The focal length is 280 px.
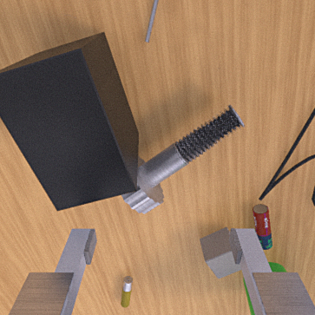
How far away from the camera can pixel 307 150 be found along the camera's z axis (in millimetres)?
238

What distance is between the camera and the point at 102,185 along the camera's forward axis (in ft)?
0.492

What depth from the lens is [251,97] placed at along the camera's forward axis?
214 millimetres

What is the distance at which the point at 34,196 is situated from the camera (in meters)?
0.249

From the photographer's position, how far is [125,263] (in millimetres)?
296

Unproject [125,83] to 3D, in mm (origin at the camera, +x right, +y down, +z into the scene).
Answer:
(-23, -54, 206)

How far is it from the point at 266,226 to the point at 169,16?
7.88 inches

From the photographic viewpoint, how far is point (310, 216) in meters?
0.275

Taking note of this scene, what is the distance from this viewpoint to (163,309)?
0.338 meters

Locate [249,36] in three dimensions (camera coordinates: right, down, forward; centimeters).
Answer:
(6.3, -8.3, 19.4)

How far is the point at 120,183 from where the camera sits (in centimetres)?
14.9

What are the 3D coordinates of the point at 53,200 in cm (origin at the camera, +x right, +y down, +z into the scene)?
(-5.8, 2.4, 15.3)

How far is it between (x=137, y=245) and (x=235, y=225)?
0.338 ft

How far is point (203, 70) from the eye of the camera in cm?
20.3
